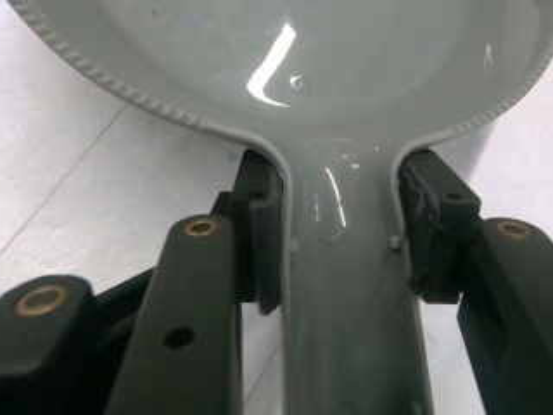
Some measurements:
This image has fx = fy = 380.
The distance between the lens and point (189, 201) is 0.14 metres.
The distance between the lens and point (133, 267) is 0.13 metres.
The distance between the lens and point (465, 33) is 0.12 metres.
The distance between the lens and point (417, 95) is 0.12 metres.
